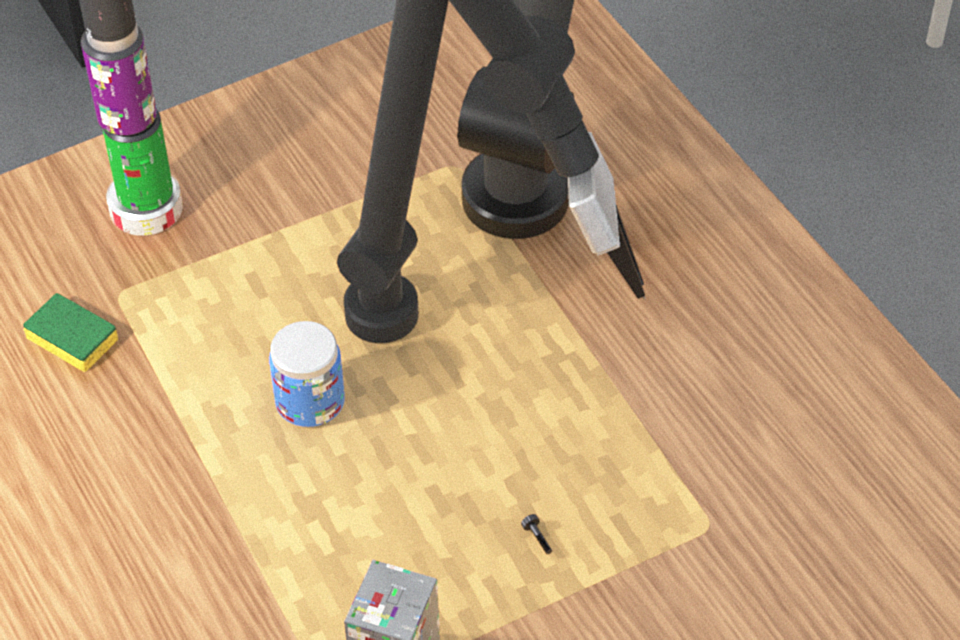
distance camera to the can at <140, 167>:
230 cm.
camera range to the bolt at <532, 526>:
211 cm.
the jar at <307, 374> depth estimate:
214 cm.
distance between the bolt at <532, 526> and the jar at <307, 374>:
28 cm.
